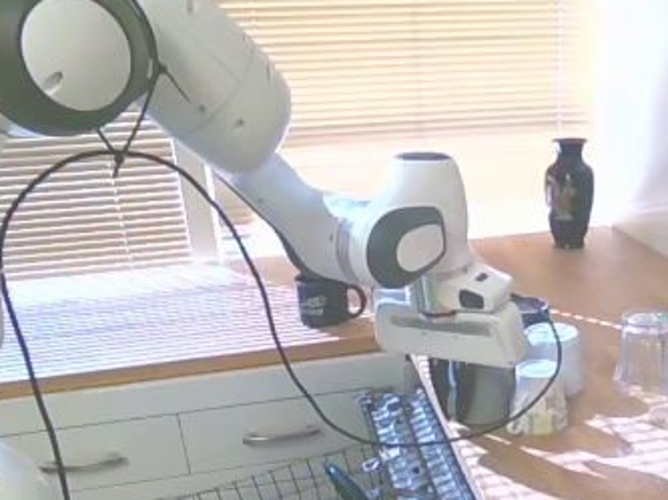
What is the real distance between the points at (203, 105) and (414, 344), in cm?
44.1
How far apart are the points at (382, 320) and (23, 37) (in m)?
0.581
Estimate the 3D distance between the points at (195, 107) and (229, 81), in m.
0.034
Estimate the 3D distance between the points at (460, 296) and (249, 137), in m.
0.327
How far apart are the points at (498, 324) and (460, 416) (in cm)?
16.8
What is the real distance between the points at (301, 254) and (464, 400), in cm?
28.7
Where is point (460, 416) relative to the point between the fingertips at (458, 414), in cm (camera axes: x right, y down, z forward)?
0.2, 0.2, -1.5
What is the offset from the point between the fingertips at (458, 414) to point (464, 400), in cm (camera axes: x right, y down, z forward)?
0.7, -2.0, -2.4
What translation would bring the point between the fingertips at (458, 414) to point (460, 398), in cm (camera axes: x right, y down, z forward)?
0.2, -2.3, -3.0
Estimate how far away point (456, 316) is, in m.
0.939
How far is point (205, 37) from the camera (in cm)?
60.6
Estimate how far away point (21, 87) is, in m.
0.480
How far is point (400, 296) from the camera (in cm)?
98.3
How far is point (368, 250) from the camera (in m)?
0.808
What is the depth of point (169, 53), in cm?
59.2
